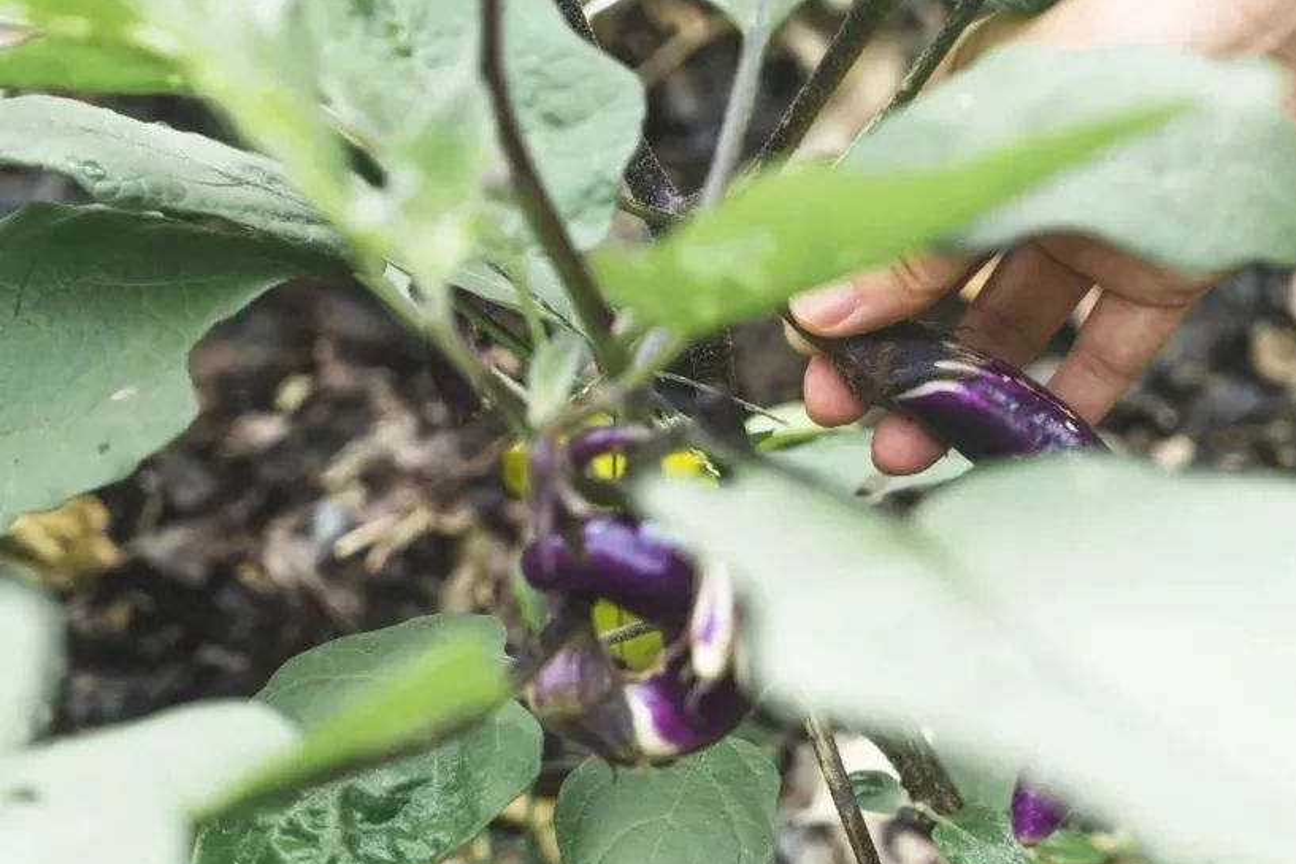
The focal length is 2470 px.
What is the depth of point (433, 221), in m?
0.579
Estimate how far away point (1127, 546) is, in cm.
52.6
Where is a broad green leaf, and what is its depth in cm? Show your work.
Position in the image: (839, 219)
Edges: (614, 297), (1174, 111)
Size in pixels = sqrt((1174 - 614)**2 + (297 - 111)**2) = 590 px
Real size ~ 12.5 cm
Depth = focal length * real size / size in pixels = 2470 * 12.5 / 590 = 52.3 cm
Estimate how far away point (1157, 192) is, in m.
0.611
